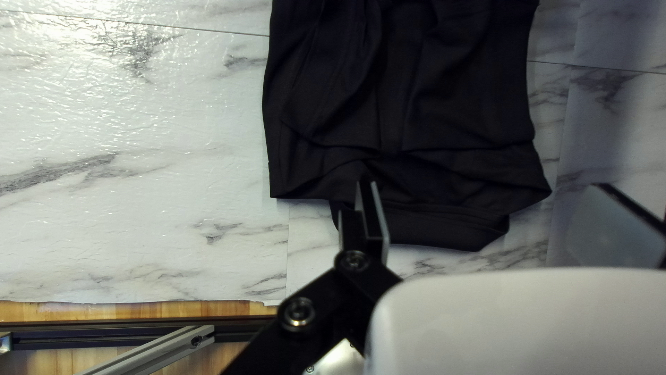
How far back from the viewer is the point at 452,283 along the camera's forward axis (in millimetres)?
78

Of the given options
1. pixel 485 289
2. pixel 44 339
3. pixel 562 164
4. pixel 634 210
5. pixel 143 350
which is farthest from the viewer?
pixel 562 164

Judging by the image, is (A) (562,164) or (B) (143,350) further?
(A) (562,164)

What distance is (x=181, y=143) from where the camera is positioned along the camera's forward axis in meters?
0.360

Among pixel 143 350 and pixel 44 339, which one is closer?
pixel 143 350

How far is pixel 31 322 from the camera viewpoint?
0.365 m

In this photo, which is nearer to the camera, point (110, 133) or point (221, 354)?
point (110, 133)

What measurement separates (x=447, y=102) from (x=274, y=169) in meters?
0.188

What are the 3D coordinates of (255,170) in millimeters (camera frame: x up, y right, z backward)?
(20, -68, -374)

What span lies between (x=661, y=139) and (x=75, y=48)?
64.3 centimetres

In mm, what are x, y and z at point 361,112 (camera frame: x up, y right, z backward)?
(79, 40, -376)

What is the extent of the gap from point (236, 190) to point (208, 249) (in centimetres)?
6.8

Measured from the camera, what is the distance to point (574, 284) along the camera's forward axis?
3.02 inches

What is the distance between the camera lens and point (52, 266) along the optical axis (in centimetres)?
35.7

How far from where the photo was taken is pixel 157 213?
0.365 metres

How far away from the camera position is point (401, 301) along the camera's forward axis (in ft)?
0.247

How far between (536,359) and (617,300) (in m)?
0.026

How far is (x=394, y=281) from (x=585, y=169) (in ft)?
1.448

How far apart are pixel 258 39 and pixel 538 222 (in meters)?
0.373

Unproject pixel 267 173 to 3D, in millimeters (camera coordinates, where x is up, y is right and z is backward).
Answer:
(16, -56, -376)

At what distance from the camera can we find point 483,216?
1.255ft

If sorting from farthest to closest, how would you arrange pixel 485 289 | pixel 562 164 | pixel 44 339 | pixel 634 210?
pixel 562 164 > pixel 44 339 > pixel 634 210 > pixel 485 289

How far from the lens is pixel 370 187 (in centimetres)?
13.7
